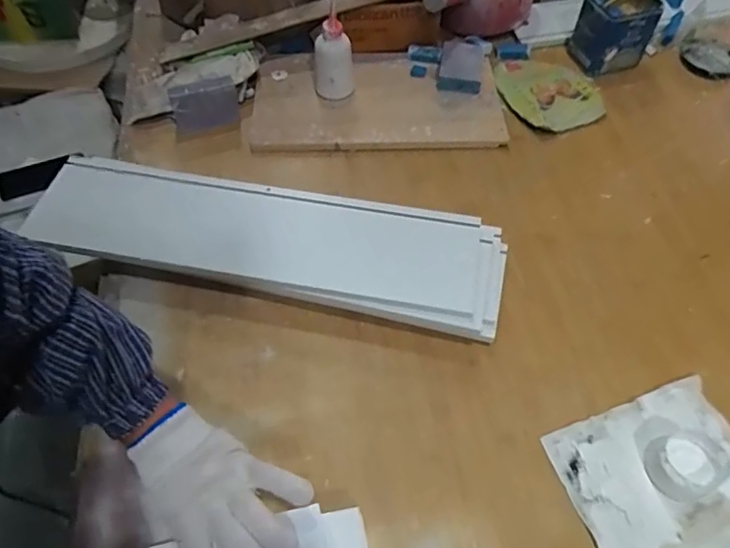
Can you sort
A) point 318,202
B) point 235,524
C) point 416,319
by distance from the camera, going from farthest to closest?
point 318,202
point 416,319
point 235,524

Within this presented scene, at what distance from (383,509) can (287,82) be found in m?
0.710

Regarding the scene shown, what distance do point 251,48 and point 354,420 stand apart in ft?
2.155

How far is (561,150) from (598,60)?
0.202 metres

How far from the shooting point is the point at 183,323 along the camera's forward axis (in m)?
0.691

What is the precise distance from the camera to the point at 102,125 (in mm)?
1338

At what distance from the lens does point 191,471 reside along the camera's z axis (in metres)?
0.473

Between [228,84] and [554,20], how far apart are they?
24.83 inches

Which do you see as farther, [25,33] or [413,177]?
[25,33]

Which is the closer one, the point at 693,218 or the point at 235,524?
the point at 235,524

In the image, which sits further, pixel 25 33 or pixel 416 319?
pixel 25 33

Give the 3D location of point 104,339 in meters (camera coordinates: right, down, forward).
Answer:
(-0.207, 0.052, 0.442)

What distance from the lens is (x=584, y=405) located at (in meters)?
0.636

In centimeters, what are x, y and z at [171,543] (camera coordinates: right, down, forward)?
(-16.3, 22.6, 46.6)

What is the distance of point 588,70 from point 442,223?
19.80 inches

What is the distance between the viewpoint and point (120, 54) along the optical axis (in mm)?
1414

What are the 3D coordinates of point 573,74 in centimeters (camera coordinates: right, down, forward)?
(37.0, -35.5, 98.7)

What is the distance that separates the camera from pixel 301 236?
72.2cm

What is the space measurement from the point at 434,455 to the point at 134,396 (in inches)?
12.41

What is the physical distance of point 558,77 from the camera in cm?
97.6

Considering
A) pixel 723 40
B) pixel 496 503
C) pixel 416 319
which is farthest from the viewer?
pixel 723 40

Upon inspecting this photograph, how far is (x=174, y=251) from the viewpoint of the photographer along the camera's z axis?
2.395 ft

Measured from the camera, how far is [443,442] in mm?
608
